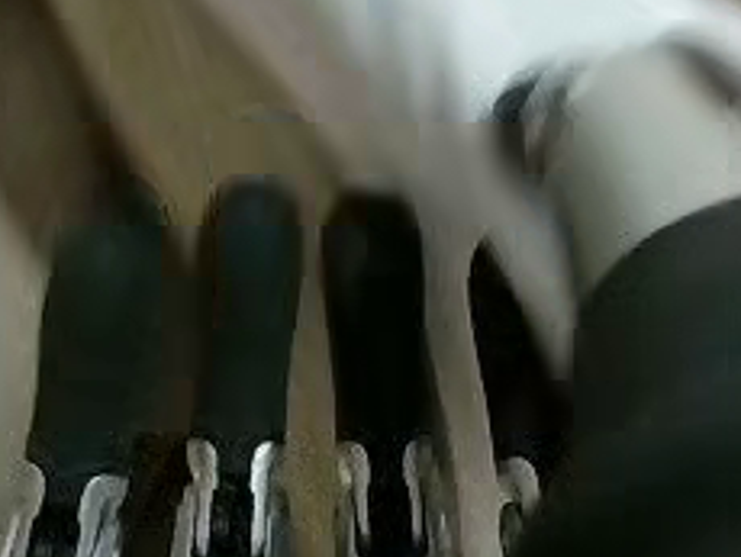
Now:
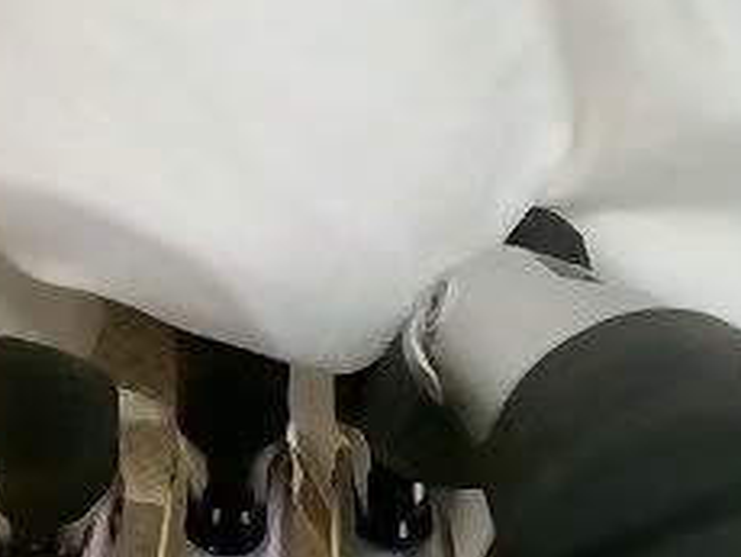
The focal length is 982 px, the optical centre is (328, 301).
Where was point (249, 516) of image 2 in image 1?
moved
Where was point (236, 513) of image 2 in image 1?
moved
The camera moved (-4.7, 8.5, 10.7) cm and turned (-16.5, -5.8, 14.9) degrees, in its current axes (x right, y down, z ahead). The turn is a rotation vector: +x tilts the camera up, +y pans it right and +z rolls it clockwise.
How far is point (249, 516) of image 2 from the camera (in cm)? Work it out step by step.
Same point in image 1: it moved, so can't triangulate
Depth: about 11.5 cm
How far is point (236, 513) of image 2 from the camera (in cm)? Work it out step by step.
Same point in image 1: it moved, so can't triangulate
Depth: about 11.5 cm
